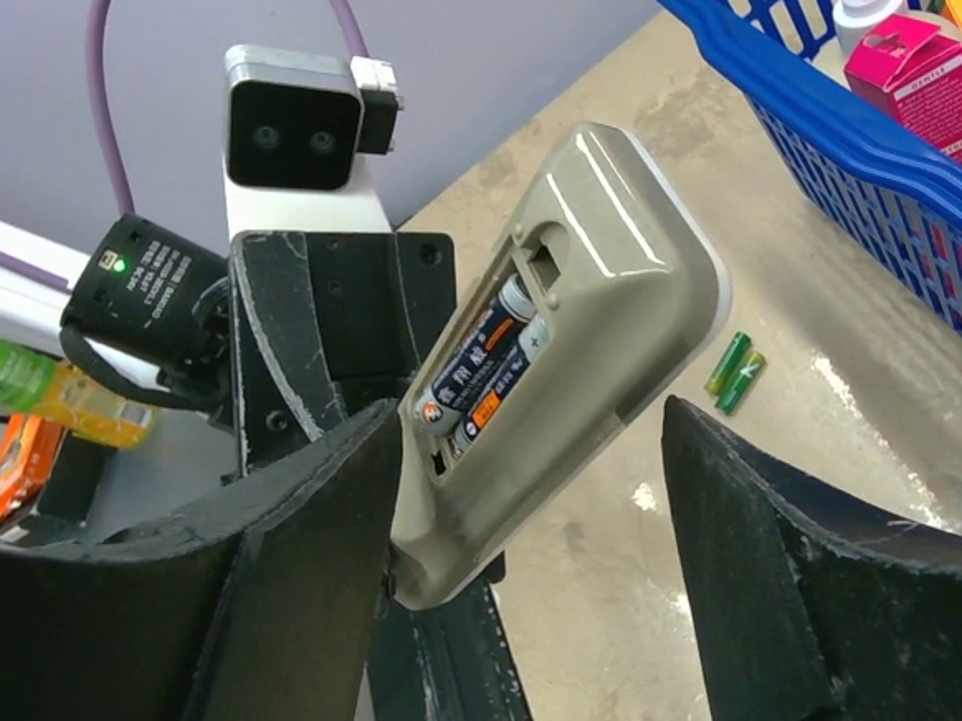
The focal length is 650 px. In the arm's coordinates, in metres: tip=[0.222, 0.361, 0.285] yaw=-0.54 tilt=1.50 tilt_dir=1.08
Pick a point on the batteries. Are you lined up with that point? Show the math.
Batteries: at (481, 366)
Spot straight below the gripper: (529, 412)
Error right in the image ≈ 0.002 m
Error up in the image ≈ 0.000 m
Image right, in the arm's axes = (cos(yaw), sin(yaw)) = (cos(-0.54), sin(-0.54)) = (0.858, -0.514)
Image up, in the arm's axes = (-sin(yaw), cos(yaw)) = (0.514, 0.858)
Move = error right × image right + error up × image up = 0.002 × (0.858, -0.514) + 0.000 × (0.514, 0.858) = (0.002, -0.001) m
Goal = tip + move = (0.222, 0.361) + (0.002, -0.001) = (0.224, 0.360) m
Distance to move = √(0.002² + (-0.001)²) = 0.002 m
Lined up (within 0.02 m)? 0.002 < 0.02, so yes
